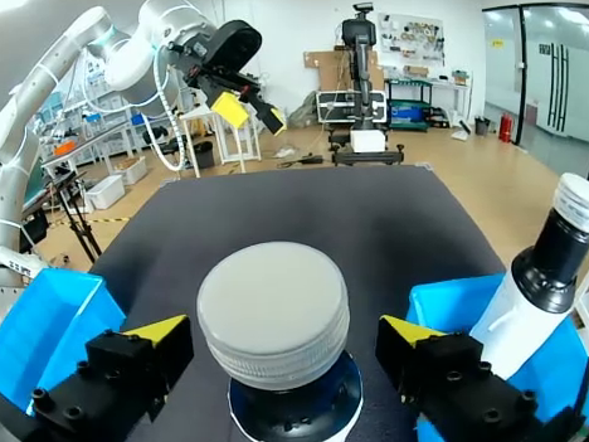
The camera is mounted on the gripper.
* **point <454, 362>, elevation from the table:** 17.5 cm.
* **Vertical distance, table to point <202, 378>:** 0.0 cm.
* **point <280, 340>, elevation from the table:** 19.1 cm.
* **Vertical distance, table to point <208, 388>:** 0.0 cm.
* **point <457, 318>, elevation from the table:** 2.0 cm.
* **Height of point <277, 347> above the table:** 19.0 cm.
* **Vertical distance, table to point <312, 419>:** 13.9 cm.
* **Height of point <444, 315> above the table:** 3.0 cm.
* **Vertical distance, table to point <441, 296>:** 6.0 cm.
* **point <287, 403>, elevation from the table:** 15.1 cm.
